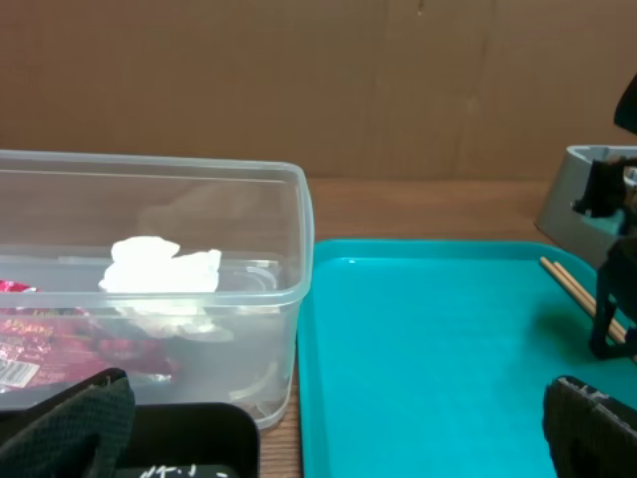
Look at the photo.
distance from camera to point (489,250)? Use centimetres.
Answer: 45
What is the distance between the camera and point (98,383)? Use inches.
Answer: 3
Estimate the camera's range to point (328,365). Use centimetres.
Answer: 32
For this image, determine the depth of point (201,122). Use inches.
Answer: 23
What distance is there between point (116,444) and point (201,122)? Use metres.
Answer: 0.53
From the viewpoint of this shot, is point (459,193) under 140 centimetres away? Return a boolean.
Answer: True
